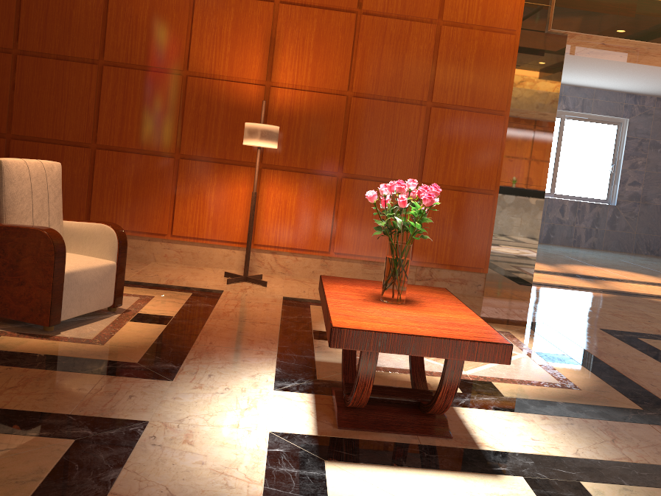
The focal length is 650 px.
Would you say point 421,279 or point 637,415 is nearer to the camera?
point 637,415

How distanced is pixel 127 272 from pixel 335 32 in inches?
118

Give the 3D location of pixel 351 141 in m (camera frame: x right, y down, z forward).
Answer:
(0.21, -1.06, 6.42)

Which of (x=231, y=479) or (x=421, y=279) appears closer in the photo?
(x=231, y=479)

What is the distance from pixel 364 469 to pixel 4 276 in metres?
2.50

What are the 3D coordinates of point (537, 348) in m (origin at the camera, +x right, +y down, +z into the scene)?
(1.52, 0.73, 4.80)

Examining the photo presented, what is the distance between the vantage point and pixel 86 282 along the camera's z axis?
4050mm

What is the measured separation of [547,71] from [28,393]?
218 inches

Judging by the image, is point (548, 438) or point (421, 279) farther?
point (421, 279)

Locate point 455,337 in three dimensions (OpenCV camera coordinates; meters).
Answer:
(0.49, 0.35, 2.58)

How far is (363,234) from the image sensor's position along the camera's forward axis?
258 inches

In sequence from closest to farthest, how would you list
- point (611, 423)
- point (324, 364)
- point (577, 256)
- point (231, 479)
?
point (231, 479) < point (611, 423) < point (324, 364) < point (577, 256)

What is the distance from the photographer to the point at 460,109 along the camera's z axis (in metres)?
6.45

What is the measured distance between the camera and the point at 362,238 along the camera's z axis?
21.5 feet

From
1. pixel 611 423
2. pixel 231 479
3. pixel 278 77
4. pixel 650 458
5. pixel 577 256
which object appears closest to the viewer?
pixel 231 479

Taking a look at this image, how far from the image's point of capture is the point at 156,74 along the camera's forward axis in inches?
246

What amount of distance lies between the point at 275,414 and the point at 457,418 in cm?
90

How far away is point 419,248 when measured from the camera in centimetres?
659

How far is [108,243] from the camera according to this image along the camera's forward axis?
14.3 ft

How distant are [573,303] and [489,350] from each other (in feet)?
15.7

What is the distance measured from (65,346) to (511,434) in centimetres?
238

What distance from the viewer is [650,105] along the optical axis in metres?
14.1

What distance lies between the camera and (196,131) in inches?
249
